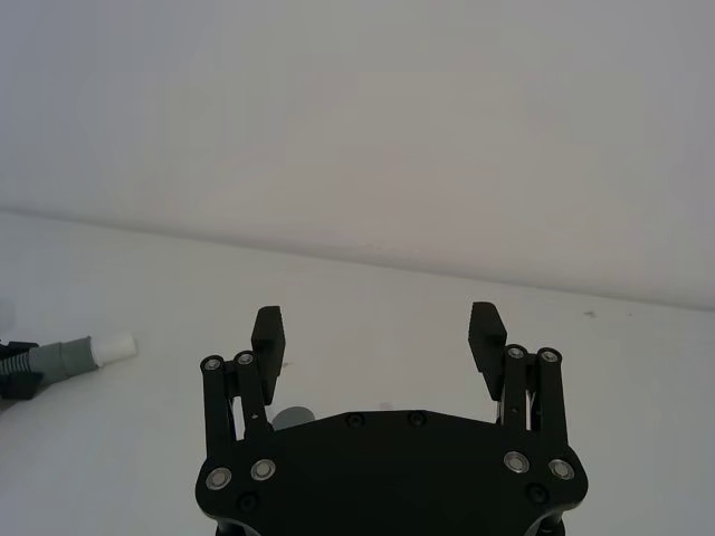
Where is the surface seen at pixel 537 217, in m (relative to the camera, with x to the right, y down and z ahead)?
(0.168, -0.048, 0.412)

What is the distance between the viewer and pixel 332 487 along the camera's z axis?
0.319ft

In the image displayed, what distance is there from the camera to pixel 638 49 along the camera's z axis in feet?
1.097

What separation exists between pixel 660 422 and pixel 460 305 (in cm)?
16.1

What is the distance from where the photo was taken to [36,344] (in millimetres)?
304

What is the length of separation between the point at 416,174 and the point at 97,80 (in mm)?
347

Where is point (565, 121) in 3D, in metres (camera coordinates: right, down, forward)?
(0.175, -0.125, 0.369)

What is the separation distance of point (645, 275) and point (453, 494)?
0.403m

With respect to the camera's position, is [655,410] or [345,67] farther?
[345,67]

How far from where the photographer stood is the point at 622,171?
0.378m

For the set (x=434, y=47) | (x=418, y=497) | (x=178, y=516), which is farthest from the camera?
(x=434, y=47)

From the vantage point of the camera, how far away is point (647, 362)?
331 mm

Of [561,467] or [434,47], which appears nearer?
[561,467]

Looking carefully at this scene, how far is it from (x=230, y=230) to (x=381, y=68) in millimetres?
246

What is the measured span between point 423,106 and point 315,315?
0.207m

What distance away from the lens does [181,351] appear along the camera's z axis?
32.3 centimetres

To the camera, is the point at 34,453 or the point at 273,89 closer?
the point at 34,453

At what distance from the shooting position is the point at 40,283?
1.297 ft

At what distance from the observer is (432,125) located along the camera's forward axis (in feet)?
1.300

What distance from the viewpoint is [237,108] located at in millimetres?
436

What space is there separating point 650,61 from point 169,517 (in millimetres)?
449

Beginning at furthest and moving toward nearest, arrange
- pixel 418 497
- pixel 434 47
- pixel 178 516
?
pixel 434 47 → pixel 178 516 → pixel 418 497

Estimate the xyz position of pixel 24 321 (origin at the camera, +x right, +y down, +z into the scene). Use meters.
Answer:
(-0.269, 0.043, 0.348)
